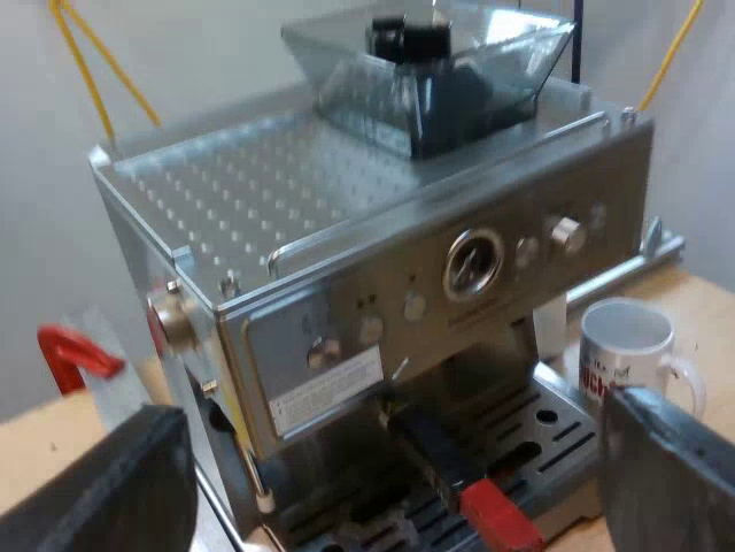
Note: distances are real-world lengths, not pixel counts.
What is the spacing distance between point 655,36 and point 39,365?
1312 mm

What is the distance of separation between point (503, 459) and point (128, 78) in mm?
819

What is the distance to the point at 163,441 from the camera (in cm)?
10.6

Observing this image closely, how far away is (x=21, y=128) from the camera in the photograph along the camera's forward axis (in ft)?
3.12

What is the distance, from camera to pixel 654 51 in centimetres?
146.3

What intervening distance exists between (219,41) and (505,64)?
81.7 centimetres

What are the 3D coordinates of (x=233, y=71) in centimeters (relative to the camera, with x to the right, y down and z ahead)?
(-23.9, -37.1, 117.2)

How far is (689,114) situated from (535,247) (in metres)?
1.15

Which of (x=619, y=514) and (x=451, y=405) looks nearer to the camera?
(x=619, y=514)

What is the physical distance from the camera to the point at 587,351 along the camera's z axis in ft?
2.15

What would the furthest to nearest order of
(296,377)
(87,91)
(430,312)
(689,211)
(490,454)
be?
(689,211) → (87,91) → (490,454) → (430,312) → (296,377)

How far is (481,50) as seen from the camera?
1.378ft

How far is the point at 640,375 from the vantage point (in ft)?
2.06

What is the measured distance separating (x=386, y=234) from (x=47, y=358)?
1.900ft

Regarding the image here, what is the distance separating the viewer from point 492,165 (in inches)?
16.42

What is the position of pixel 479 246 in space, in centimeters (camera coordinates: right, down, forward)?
(6.0, -2.7, 40.7)

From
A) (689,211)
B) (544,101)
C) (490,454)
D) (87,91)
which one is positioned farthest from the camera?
(689,211)

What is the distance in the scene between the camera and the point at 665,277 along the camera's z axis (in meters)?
0.86

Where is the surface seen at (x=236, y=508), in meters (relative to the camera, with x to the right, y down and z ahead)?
(-0.108, 0.165, 0.538)

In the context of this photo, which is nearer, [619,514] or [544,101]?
[619,514]

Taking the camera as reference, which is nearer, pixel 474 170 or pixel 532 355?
pixel 474 170

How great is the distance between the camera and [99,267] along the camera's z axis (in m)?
1.07

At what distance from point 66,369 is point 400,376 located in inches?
20.64
